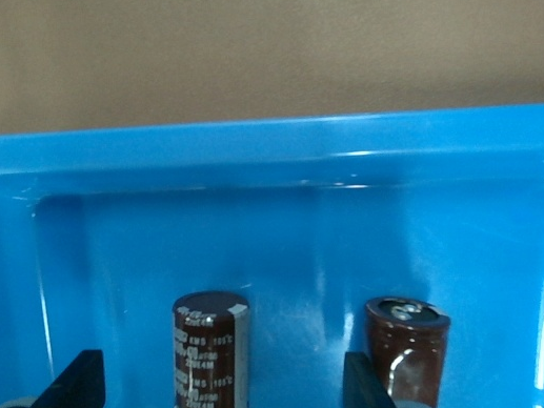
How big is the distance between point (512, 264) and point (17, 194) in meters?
0.197

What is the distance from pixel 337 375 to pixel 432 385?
0.040m

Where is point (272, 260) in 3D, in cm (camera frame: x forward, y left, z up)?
(16.7, 0.0, -2.3)

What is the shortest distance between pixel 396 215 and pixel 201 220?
0.078m

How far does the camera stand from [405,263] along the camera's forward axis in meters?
0.164

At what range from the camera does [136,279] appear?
0.565 feet

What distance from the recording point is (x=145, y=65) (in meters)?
0.164

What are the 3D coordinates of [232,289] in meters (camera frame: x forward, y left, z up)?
(0.170, 0.017, -0.036)

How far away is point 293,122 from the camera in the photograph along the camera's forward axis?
0.435 ft

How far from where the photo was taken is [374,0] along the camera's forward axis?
0.155m

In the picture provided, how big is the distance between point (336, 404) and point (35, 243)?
0.147 metres

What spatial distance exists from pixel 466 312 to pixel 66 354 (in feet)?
0.569

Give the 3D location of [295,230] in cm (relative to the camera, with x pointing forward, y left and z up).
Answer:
(16.5, -0.9, -1.1)

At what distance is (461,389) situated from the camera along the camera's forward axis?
169 mm

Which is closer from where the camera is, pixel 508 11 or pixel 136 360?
pixel 508 11

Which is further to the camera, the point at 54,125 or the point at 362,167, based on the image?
the point at 54,125

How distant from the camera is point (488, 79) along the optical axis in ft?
0.512

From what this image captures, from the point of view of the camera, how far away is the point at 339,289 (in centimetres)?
16.7

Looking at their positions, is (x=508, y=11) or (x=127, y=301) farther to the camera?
(x=127, y=301)

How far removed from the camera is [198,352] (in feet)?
0.478

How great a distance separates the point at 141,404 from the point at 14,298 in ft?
0.240
